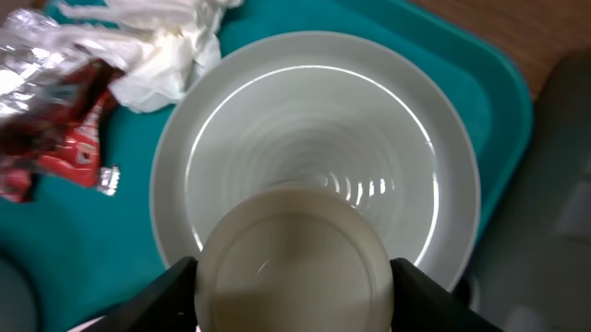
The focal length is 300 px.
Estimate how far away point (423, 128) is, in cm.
18.6
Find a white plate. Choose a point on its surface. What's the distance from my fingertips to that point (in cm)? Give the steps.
Where the fingertips would meet: at (292, 274), depth ≈ 9.5 cm
White plate: at (315, 112), depth ≈ 19.0 cm
Ahead = object depth - fingertip depth = 19.0 - 9.5 = 9.5 cm
Right of the fingertips ≈ 1.5 cm
Down from the fingertips ≈ -6.8 cm
Straight-line distance = sqrt(ahead^2 + right^2 + down^2) = sqrt(9.5^2 + 1.5^2 + (-6.8)^2) = 11.8 cm
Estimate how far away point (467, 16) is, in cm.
20.0
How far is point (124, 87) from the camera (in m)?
0.170
